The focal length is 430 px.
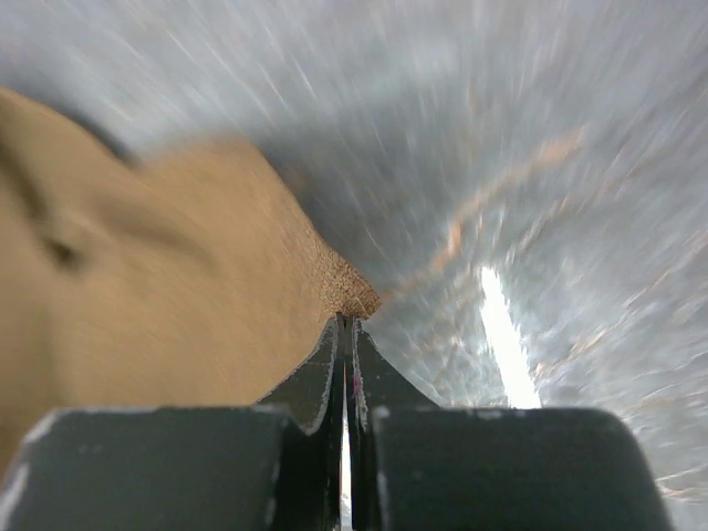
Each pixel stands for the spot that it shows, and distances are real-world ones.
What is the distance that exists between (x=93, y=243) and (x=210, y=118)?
0.122 meters

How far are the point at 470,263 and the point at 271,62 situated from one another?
192mm

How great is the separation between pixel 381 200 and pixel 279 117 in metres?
0.092

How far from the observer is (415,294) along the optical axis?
0.283 metres

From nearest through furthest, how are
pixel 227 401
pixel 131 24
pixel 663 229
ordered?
pixel 663 229 < pixel 227 401 < pixel 131 24

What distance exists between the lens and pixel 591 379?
261 millimetres

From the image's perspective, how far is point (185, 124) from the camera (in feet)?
1.033

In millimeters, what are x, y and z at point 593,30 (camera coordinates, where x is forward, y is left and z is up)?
(249, -140, 137)

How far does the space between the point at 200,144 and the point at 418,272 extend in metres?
0.182

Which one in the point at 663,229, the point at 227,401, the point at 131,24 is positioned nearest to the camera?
the point at 663,229

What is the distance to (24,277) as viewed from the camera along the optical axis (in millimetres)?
318

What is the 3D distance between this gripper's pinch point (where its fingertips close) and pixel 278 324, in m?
0.136

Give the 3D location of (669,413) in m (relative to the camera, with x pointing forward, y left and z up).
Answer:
(0.252, -0.187, -0.086)

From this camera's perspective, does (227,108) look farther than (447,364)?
Yes

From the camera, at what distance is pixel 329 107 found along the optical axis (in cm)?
28.9

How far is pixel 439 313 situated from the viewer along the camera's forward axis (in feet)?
0.919

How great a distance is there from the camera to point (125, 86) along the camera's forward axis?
12.81 inches

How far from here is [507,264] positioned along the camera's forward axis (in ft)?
0.880

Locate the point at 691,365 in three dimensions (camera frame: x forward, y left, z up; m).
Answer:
(0.248, -0.197, -0.057)

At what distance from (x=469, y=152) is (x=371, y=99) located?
7.3 centimetres

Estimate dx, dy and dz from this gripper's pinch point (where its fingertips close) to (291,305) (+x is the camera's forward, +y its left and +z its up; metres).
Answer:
(0.121, 0.036, -0.004)

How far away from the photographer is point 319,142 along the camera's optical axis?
29.2cm

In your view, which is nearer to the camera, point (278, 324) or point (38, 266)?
point (278, 324)

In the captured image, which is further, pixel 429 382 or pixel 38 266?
pixel 38 266

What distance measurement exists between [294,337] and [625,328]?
20.0 cm

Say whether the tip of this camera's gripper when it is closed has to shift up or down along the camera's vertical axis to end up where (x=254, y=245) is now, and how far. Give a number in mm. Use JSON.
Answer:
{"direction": "up", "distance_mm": 34}

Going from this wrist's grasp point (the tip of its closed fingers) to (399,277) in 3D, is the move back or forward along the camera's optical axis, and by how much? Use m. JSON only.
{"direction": "forward", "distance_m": 0.136}
